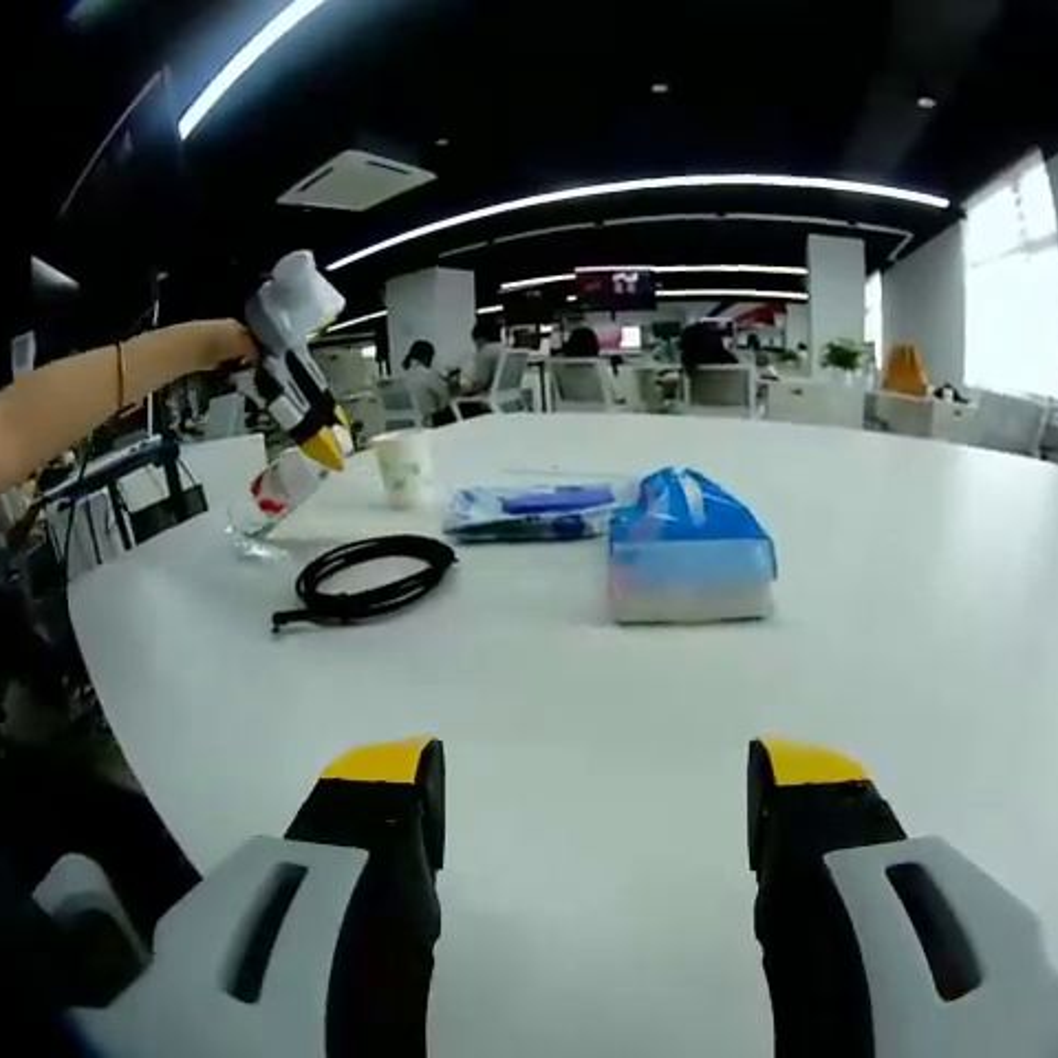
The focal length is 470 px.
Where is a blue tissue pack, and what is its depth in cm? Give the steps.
Location: (693, 560)
Endpoints: (609, 545), (772, 545)
Apparent size = 772 - 609 = 163 px
Real size: about 10.1 cm
Depth = focal length * real size / apparent size = 470 * 10.1 / 163 = 29.1 cm
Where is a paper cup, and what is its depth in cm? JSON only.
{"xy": [404, 452], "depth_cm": 51.2}
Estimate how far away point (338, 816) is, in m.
0.068
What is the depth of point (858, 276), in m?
4.249
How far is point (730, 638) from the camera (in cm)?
26.5
